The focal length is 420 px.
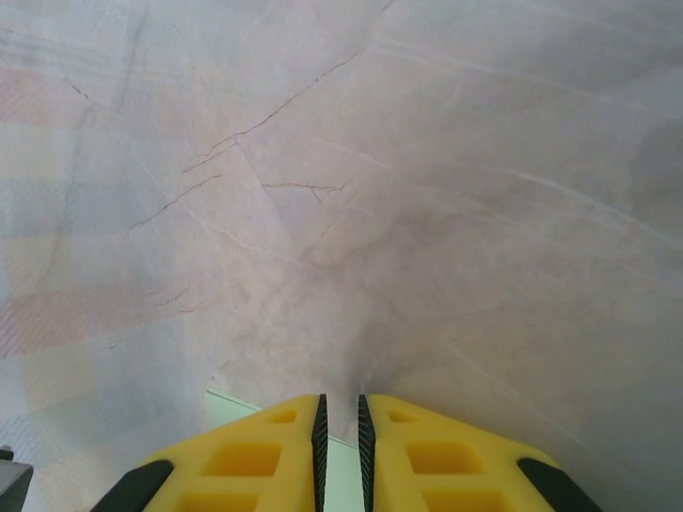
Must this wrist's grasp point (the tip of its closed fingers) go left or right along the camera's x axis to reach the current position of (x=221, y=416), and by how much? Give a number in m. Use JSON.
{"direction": "left", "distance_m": 0.039}

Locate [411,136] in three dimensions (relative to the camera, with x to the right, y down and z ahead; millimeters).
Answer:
(14, -23, 80)

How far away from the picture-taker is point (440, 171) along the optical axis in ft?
0.25

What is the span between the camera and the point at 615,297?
6.1cm

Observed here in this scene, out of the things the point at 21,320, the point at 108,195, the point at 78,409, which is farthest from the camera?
the point at 21,320

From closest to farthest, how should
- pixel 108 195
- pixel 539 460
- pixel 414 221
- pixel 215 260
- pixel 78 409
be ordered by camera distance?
pixel 539 460
pixel 414 221
pixel 215 260
pixel 108 195
pixel 78 409

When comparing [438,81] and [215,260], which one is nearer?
[438,81]

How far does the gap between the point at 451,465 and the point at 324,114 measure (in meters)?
0.07

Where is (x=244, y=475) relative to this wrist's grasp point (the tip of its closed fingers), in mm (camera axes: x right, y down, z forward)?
(-17, 2, -22)

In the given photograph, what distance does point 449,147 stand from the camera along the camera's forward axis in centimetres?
7.5

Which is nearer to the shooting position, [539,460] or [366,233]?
[539,460]

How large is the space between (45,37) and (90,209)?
0.09 m

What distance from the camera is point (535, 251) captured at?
0.07 meters

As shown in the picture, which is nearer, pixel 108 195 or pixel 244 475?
pixel 244 475

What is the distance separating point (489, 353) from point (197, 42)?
0.11 meters

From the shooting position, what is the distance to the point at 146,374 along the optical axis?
16.9 cm

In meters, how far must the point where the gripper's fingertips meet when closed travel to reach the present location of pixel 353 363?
0.01

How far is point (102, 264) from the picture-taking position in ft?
0.61

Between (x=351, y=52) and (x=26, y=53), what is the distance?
0.22 metres

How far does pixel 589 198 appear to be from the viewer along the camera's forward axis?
0.203 ft

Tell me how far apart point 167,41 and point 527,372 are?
13.6cm

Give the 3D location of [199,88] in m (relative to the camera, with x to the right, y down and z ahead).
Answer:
(-0.040, -0.050, 0.122)

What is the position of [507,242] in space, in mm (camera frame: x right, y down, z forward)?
(29, -3, 71)

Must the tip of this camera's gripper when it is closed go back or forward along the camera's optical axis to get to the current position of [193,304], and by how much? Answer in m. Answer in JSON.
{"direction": "forward", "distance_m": 0.046}

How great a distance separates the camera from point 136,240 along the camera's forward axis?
0.16 m

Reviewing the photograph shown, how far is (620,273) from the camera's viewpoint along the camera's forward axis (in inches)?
2.39

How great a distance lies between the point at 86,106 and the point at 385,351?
0.550ft
